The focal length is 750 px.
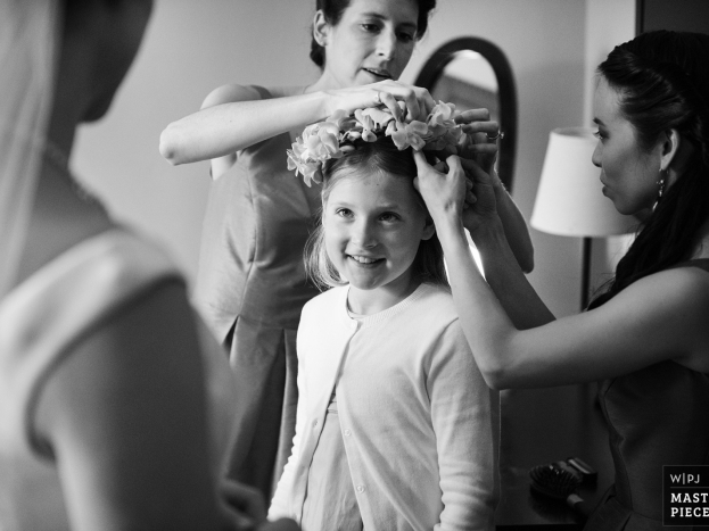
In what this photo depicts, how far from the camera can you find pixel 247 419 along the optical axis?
4.43 feet

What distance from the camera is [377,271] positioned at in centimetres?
113

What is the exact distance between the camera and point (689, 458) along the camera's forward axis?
1.02 metres

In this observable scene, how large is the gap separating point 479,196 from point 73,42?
794 mm

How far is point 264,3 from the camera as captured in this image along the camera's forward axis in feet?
5.90

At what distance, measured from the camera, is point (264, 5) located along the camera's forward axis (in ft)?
5.90

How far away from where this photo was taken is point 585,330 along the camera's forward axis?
98 cm

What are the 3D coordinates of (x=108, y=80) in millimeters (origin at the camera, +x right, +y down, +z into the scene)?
(-145, -109, 443)

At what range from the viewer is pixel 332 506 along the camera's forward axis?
1108 millimetres

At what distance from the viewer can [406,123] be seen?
1.06 m

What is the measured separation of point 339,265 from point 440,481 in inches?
13.6

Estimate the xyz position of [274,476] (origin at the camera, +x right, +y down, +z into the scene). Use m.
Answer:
(-0.15, 0.40, 1.41)

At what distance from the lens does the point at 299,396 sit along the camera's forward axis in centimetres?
121

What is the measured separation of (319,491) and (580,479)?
2.08ft

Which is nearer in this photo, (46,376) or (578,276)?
(46,376)

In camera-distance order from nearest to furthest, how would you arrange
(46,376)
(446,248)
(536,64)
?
(46,376), (446,248), (536,64)

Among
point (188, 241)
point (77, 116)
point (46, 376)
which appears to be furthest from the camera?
point (188, 241)

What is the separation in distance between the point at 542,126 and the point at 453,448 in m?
1.25

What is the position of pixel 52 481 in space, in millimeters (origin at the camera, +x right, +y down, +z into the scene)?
(-158, 114, 394)

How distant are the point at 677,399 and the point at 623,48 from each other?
1.64 ft

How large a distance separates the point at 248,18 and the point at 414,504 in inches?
48.5

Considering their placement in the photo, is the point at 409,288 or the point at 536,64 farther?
the point at 536,64

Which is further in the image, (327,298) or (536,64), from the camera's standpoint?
(536,64)
